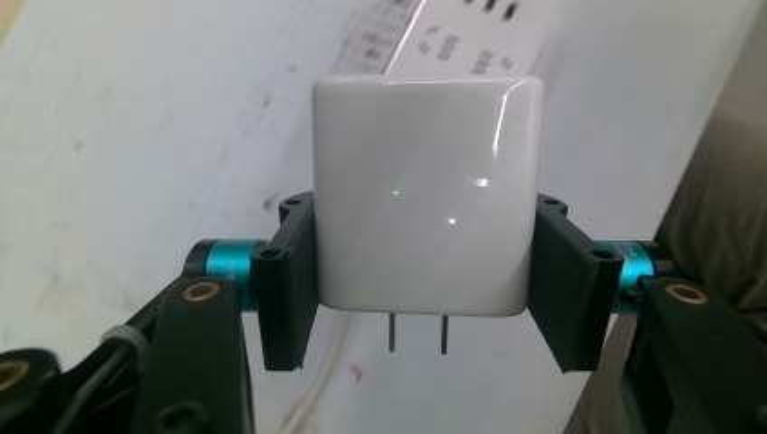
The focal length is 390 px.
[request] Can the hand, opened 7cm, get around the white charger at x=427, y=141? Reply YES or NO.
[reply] YES
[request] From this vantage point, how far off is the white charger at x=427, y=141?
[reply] Maybe 8.7cm.
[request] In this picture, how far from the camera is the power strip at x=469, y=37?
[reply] 26.1cm, roughly.
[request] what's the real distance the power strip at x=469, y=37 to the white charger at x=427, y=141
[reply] Close to 20.7cm.
